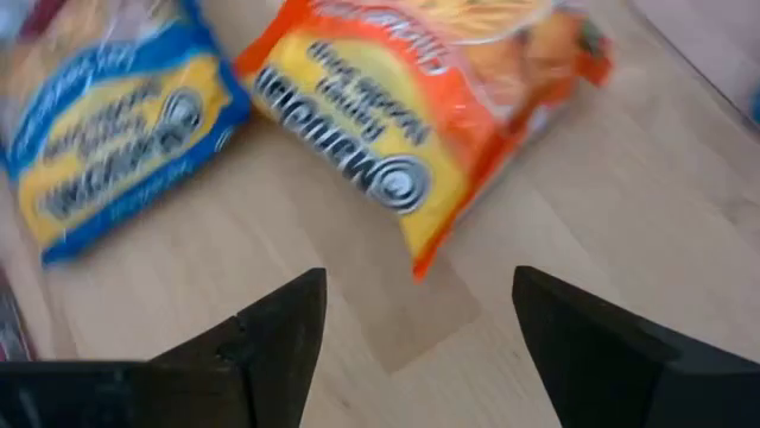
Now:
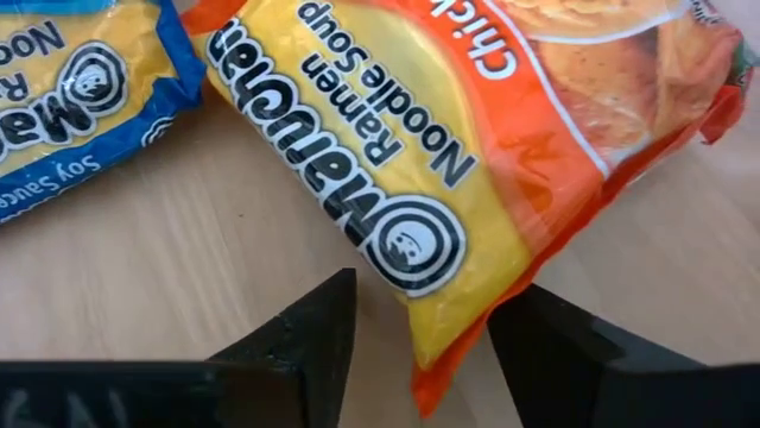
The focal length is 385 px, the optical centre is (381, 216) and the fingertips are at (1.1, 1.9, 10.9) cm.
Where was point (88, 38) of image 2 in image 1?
[176, 86]
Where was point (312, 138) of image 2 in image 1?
[329, 133]
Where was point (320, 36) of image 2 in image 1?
[323, 66]
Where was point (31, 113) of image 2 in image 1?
[149, 138]
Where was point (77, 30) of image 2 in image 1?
[168, 82]
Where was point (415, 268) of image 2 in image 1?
[402, 197]
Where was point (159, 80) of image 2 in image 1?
[223, 105]
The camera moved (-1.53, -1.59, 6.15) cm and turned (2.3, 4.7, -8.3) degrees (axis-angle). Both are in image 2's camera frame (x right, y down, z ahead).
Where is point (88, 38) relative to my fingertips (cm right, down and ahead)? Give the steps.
Same point in image 1: (176, 86)
Lens distortion: small
Corrected for the turn = (176, 86) rotated by (-2.3, -4.7, 8.3) degrees = (158, 66)
Disparity in x = 158 - 88 = 70 px
Pixels from centre = 158 - 381 = -223 px
Depth = (focal length * move right - pixels from centre * move ahead) / disparity = (385 * (-1.53) - (-223) * 6.15) / 70 = (-589.05 - (-1371.45)) / 70 = 782.4 / 70 = 11.2 cm
Right of the camera = (x - centre x) * depth / focal length = (88 - 381) * 11.2 / 385 = -8.5 cm
Down from the camera = (y - centre y) * depth / focal length = (38 - 216) * 11.2 / 385 = -5.2 cm
Offset = (right, down, depth) - fingertips = (-8.5, -5.2, 11.2) - (1.1, 1.9, 10.9) = (-9.6, -7.1, 0.3) cm
Between the fingers? no
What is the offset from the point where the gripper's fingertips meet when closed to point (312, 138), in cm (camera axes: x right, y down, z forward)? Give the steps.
Same point in image 1: (329, 133)
Lens distortion: small
Corrected for the turn = (329, 133) rotated by (-2.3, -4.7, 8.3) degrees = (309, 139)
Disparity in x = 309 - 312 = -3 px, too small to triangulate
Depth: about 9.1 cm
Right of the camera = (x - centre x) * depth / focal length = (312 - 381) * 9.1 / 385 = -1.6 cm
Down from the camera = (y - centre y) * depth / focal length = (138 - 216) * 9.1 / 385 = -1.8 cm
Offset = (right, down, depth) - fingertips = (-1.6, -1.8, 9.1) - (1.1, 1.9, 10.9) = (-2.7, -3.7, -1.8) cm
Between the fingers? no
